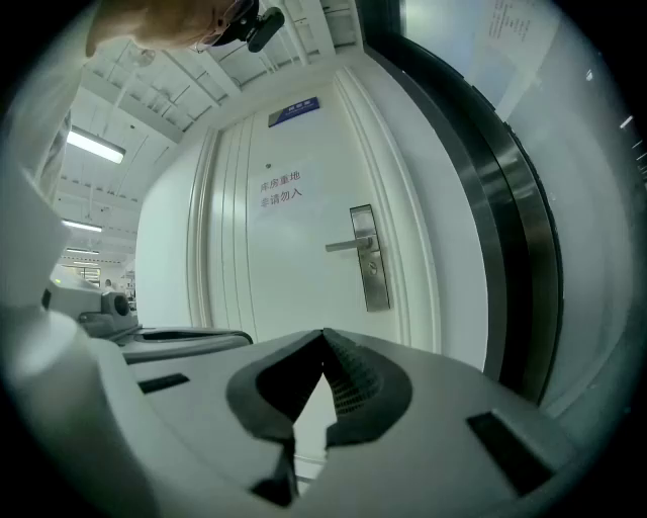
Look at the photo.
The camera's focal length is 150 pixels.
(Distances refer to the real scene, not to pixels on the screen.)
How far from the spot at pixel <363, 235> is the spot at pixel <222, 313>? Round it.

About 69 cm

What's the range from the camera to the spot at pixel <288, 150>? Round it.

About 59 cm

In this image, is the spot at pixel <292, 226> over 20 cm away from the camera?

Yes

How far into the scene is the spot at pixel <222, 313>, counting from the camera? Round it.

About 61 cm

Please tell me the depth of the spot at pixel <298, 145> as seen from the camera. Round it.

About 58 cm

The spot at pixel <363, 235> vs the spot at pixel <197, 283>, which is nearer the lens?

The spot at pixel <363, 235>

